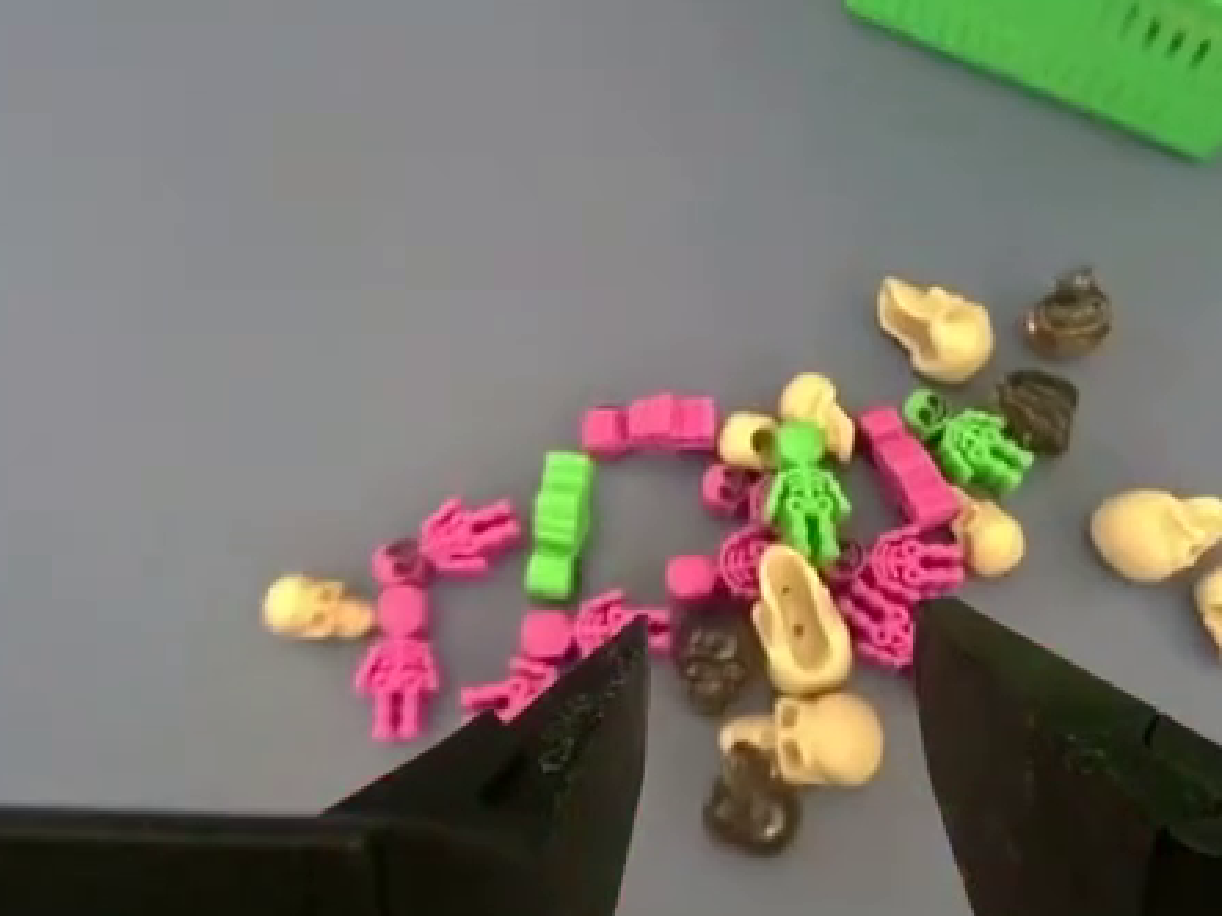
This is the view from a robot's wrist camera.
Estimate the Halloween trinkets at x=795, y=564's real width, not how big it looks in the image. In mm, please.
18mm.
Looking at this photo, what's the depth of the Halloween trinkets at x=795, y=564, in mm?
196mm.
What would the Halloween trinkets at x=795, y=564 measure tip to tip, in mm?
33mm.
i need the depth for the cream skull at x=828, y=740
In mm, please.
189mm.
